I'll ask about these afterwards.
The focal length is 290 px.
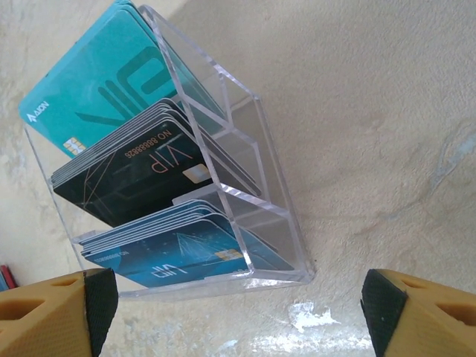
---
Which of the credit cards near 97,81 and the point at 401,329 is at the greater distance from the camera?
credit cards near 97,81
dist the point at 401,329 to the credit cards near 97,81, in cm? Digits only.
13.2
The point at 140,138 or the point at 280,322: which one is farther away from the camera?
point at 280,322
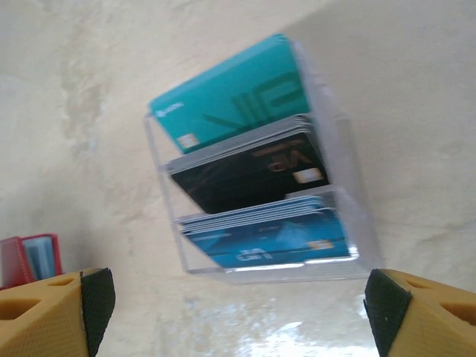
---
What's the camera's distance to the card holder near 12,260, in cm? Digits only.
25.4
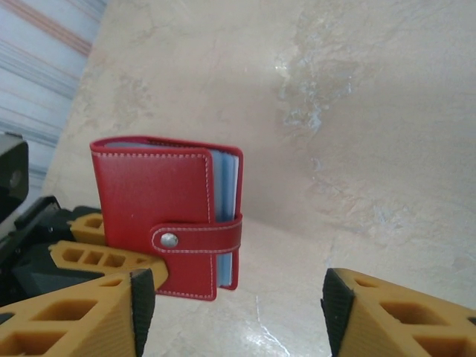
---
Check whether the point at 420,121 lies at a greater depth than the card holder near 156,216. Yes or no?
Yes
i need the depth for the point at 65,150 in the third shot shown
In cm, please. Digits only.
57.1
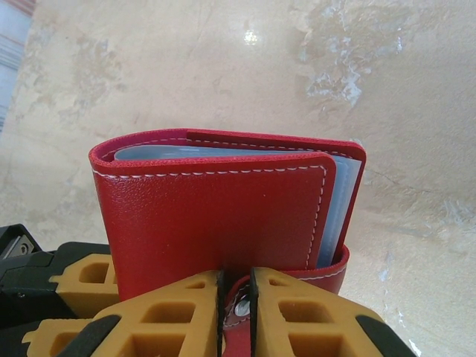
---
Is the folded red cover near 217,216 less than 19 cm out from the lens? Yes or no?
Yes
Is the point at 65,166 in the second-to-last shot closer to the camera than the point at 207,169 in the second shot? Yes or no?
No
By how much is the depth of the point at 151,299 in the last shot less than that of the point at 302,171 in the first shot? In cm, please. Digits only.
6.6
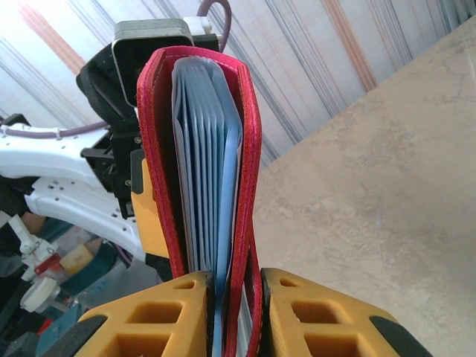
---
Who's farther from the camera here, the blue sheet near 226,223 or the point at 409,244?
point at 409,244
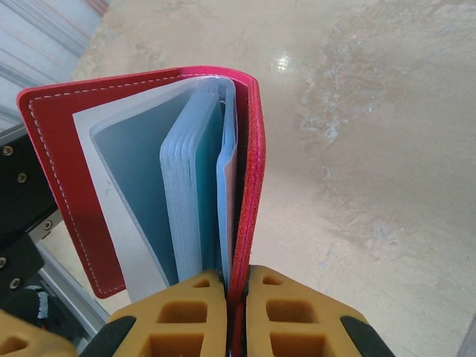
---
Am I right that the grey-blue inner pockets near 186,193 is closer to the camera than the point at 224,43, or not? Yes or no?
Yes
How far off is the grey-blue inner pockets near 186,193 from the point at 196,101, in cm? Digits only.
3.4
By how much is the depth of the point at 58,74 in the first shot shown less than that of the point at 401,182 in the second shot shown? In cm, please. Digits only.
4.0
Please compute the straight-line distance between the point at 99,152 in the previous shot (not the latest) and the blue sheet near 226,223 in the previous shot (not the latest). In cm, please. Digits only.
28.2
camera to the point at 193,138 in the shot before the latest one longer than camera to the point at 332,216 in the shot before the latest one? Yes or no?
No
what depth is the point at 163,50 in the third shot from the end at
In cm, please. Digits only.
32.4
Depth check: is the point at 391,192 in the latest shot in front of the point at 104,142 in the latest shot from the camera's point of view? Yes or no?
No
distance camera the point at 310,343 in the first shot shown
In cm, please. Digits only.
13.8
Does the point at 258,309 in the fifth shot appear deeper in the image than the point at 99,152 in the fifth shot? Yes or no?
No
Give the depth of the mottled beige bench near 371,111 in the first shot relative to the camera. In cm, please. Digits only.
12.0
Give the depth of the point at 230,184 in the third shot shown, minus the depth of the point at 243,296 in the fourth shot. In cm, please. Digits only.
6.9
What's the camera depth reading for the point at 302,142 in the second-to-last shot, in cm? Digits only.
69.4
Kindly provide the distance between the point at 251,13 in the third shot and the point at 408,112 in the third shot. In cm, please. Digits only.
23.9
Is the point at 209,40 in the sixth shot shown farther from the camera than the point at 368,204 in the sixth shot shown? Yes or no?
Yes
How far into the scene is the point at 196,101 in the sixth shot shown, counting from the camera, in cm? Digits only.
9.5
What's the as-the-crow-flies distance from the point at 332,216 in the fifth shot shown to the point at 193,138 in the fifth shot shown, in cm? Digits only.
43.4
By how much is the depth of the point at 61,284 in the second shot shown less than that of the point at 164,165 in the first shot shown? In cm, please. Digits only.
3.6
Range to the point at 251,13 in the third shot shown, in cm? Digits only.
37.3
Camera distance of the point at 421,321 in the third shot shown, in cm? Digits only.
6.9
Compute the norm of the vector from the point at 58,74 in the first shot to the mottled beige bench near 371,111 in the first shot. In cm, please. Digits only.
12.9
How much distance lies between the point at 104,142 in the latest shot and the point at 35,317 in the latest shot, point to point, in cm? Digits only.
43.0
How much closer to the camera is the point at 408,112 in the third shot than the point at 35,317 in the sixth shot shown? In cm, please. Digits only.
14.7
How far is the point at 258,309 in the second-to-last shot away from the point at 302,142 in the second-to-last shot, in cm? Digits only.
64.0
